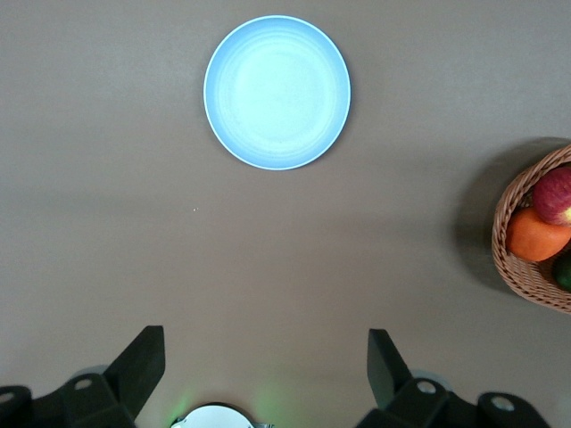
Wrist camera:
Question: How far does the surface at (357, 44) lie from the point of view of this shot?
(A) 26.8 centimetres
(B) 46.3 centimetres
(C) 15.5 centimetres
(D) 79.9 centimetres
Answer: B

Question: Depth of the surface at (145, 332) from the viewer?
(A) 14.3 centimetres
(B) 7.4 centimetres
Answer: A

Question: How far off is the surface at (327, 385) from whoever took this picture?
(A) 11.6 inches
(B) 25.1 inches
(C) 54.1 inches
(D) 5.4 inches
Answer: B

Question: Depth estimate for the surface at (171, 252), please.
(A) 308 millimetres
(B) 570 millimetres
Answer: B

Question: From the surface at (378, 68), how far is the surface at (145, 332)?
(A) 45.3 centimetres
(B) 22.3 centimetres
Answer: A

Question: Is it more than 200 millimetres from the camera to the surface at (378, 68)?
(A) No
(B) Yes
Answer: B

